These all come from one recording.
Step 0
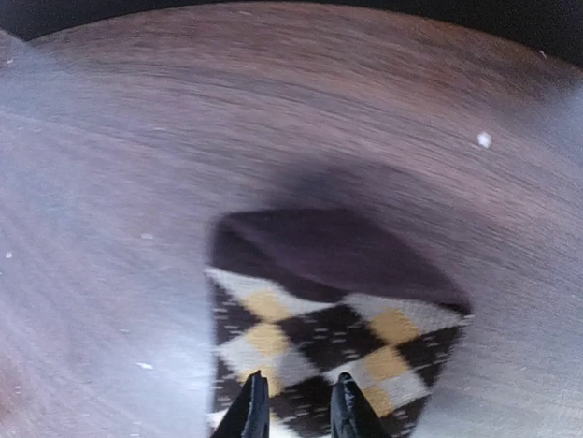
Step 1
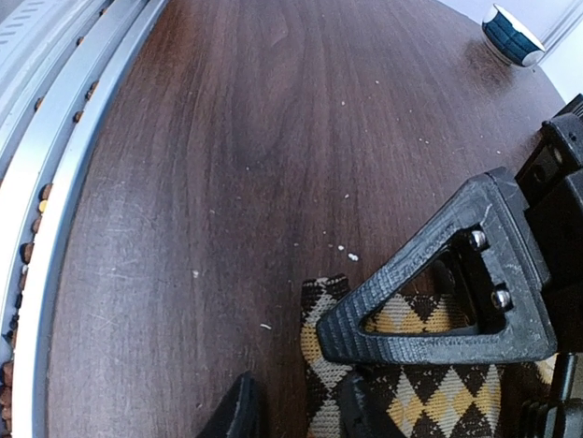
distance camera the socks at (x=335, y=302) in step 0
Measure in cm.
9.5
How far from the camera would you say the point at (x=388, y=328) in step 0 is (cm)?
9.0
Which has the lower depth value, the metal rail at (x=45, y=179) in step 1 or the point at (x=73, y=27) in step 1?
metal rail at (x=45, y=179) in step 1
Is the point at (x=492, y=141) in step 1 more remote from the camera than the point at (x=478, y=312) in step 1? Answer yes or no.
yes
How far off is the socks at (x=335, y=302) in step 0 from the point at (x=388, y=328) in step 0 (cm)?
1.8
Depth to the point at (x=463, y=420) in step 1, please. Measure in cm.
11.3
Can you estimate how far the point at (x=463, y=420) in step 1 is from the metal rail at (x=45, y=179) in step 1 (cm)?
22.4
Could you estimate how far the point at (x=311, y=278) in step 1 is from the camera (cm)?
13.2
